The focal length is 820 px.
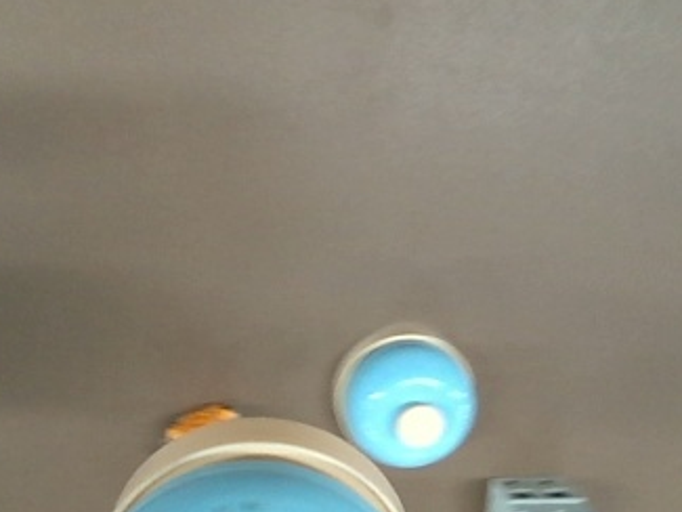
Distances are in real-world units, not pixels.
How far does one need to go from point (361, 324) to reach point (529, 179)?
10.1cm

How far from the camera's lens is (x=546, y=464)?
0.406 metres

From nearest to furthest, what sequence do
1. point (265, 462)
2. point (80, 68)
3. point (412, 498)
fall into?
point (265, 462) → point (80, 68) → point (412, 498)

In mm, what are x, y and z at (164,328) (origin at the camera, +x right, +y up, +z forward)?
(-82, -34, 371)

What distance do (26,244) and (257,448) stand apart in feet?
0.828

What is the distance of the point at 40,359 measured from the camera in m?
0.368

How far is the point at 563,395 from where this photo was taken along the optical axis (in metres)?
0.399

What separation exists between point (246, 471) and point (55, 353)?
0.866 feet

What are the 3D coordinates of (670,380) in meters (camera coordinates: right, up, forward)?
(0.162, -0.062, 0.402)

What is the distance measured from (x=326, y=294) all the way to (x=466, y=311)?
2.64 inches

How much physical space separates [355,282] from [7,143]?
0.541ft

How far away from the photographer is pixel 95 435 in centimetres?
37.8

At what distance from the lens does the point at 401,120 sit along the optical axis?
0.363 m

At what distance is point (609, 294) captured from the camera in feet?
1.279

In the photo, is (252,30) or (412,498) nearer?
(252,30)

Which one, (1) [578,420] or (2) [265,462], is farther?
(1) [578,420]

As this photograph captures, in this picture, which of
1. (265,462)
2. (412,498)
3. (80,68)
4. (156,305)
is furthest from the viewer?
(412,498)

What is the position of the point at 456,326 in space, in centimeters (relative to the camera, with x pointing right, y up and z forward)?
(5.4, -3.4, 38.5)

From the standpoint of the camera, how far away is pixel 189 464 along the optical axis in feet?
0.456

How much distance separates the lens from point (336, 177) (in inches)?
14.36

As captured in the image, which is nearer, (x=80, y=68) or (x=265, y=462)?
(x=265, y=462)

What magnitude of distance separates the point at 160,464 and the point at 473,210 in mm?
256

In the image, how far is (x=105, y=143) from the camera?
0.351 meters
